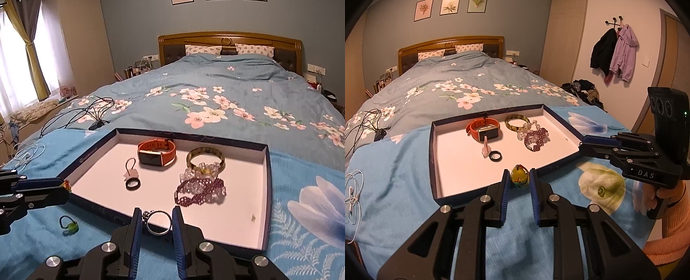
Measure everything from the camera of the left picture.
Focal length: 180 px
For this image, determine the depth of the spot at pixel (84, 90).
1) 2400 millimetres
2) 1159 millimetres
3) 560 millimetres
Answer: 1
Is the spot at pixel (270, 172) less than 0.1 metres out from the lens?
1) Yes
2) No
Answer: 2
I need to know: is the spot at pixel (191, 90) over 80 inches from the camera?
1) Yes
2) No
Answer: 2
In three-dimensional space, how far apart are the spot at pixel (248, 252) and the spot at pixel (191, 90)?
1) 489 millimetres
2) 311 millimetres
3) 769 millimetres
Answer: 3
